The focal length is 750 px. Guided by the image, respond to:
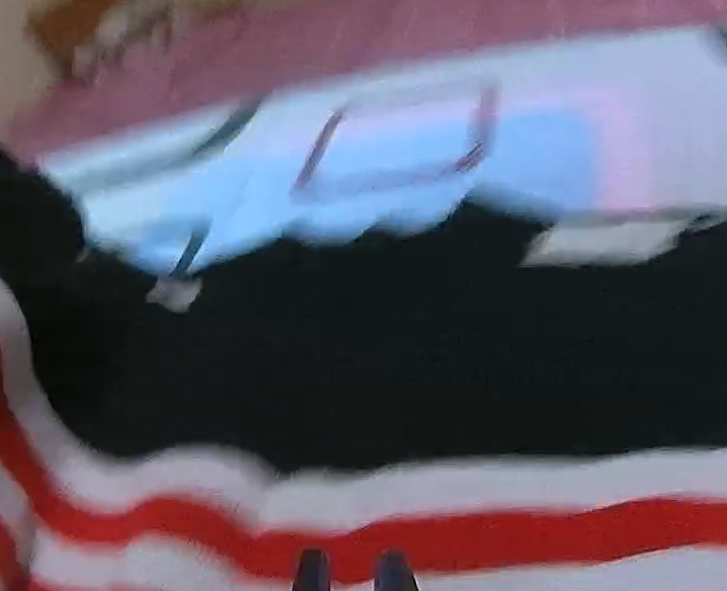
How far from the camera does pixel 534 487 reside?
0.622ft

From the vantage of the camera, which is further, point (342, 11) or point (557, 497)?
point (342, 11)

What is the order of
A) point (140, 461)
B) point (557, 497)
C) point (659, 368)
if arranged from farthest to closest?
point (140, 461)
point (659, 368)
point (557, 497)

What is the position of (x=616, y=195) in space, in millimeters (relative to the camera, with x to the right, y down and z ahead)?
(108, -45, 311)

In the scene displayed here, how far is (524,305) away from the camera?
0.260m

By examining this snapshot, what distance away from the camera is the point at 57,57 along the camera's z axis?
5.839 ft

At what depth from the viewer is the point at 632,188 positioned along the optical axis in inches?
12.30

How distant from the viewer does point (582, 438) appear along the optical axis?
0.657ft

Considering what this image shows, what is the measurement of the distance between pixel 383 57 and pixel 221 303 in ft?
3.369

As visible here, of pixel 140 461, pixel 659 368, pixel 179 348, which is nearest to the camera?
pixel 659 368

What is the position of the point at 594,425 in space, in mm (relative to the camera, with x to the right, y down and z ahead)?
(66, 36, 204)

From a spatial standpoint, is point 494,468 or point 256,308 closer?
point 494,468

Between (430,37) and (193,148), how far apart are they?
0.859 metres

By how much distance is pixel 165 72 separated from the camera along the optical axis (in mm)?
1714

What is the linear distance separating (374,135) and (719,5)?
0.935m

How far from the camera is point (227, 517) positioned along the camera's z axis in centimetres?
21.0

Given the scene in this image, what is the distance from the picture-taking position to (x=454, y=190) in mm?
352

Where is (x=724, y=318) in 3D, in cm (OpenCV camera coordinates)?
(11.4, 0.5, 22.0)

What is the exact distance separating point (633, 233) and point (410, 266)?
90 mm

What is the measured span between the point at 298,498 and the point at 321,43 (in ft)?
4.798

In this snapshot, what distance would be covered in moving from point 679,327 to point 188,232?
0.878 feet

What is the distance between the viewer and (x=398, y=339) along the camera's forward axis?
0.270 metres

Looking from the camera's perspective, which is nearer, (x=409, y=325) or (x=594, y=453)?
(x=594, y=453)
